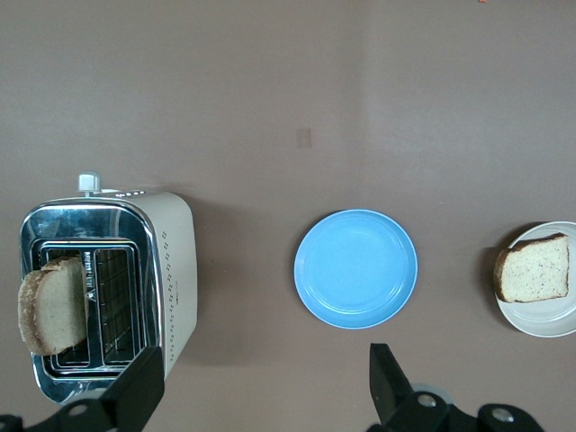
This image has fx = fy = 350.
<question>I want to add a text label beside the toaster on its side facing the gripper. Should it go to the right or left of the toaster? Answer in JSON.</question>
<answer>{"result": "right"}</answer>
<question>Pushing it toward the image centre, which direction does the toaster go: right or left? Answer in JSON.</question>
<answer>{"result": "right"}</answer>
